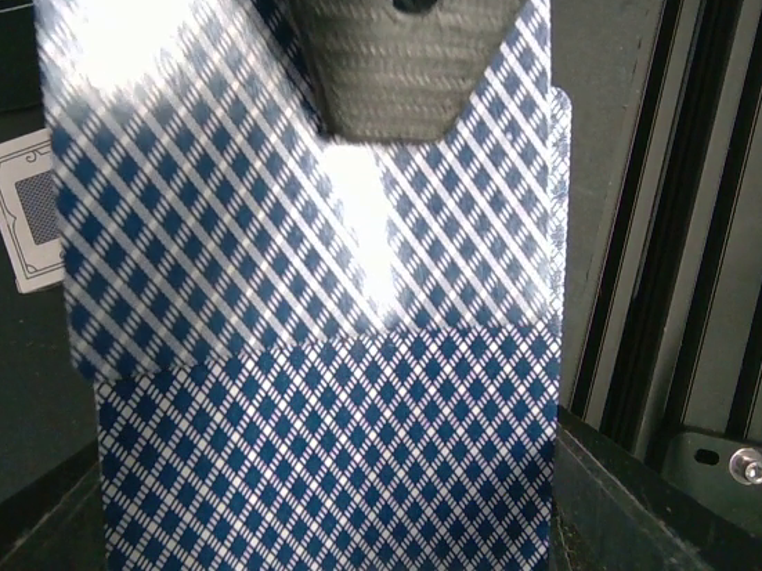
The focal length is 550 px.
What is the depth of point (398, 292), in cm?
6.9
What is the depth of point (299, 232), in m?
0.065
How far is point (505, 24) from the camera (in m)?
0.062
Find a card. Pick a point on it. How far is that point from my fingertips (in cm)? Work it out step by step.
Where the fingertips would meet: at (353, 430), depth ≈ 9.6 cm
Card: at (14, 166), depth ≈ 23.1 cm
Ahead = object depth − fingertip depth = 23.1 − 9.6 = 13.5 cm
Right of the fingertips ≈ -14.5 cm
Down from the fingertips ≈ -6.6 cm
Straight-line distance = √(ahead² + right² + down²) = √(13.5² + (-14.5)² + (-6.6)²) = 20.9 cm
